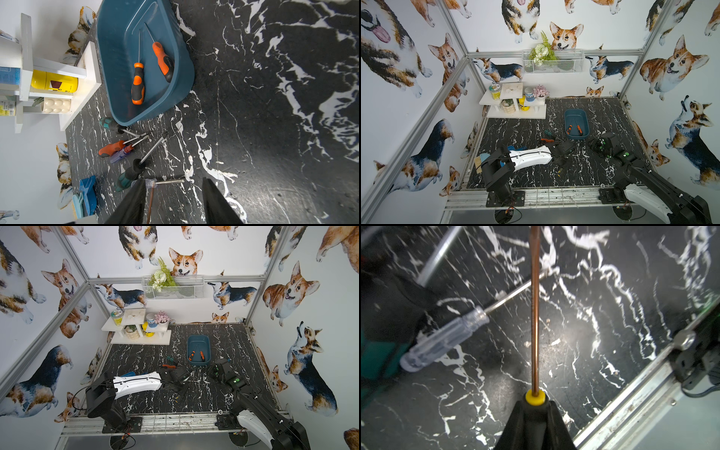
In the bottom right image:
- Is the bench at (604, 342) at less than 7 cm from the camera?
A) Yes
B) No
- B
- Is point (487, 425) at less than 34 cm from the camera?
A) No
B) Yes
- B
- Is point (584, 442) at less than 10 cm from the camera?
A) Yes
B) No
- B
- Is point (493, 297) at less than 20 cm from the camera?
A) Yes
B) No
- A
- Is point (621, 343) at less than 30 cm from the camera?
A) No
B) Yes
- B
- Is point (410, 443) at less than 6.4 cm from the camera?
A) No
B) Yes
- A
